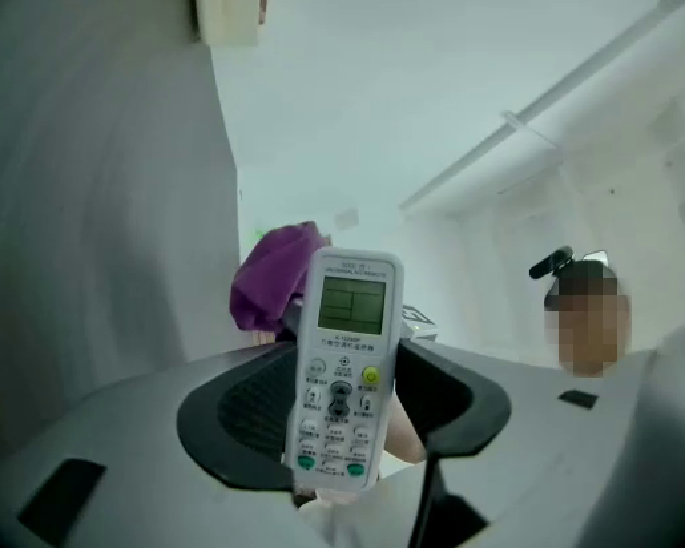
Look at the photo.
Q: In this picture, how far from the camera is pixel [490, 209] in m? Reply in plain English.
A: It's 1.929 m away.
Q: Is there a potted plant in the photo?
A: No, there is no potted plant.
Q: So how far away from us is the remote control at [345, 353] in this picture in m? Reply in plain English.
A: Close to 0.092 m.
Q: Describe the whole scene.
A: A gripper with black jaws holds a white remote control upright in the middle of the view, with a purple cloth-like item behind it. The background is a pale room with white walls and ceiling. On the right is a person with a pixelated face and a dark device on their head.
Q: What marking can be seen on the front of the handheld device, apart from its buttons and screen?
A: It has small printed lettering, including a line of Chinese characters below the screen.
